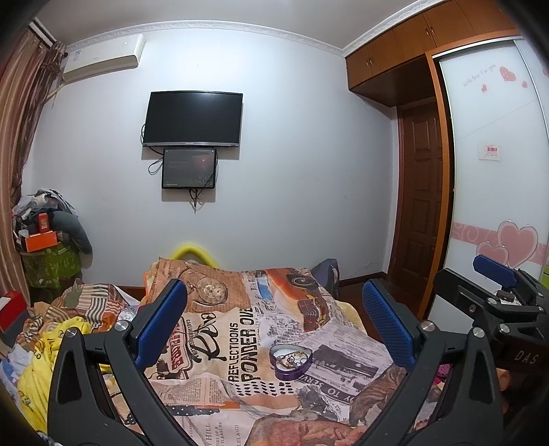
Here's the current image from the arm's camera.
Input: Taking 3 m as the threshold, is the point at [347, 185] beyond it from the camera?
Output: No
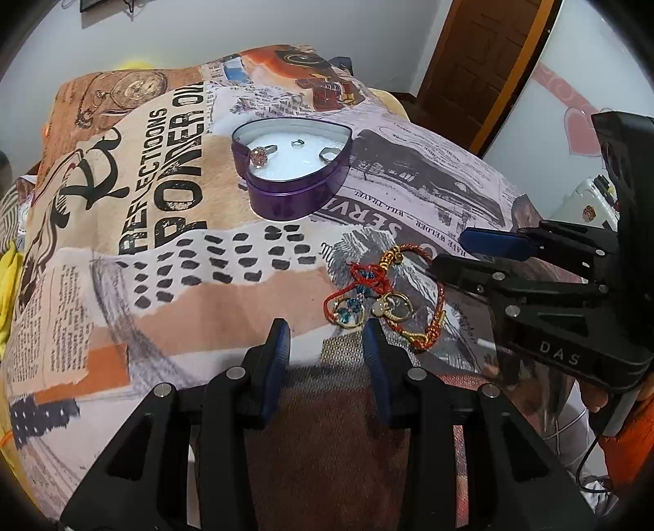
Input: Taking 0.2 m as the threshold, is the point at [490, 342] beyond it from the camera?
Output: No
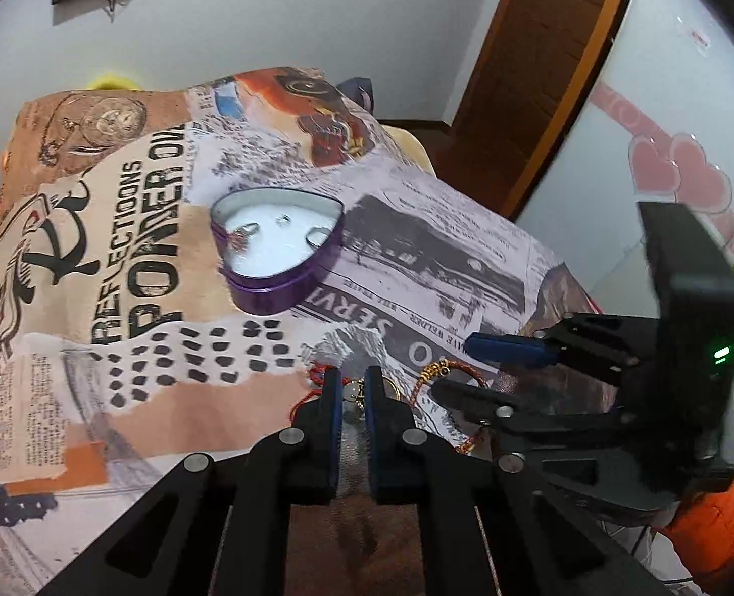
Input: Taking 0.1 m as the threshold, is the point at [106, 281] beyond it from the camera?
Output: Yes
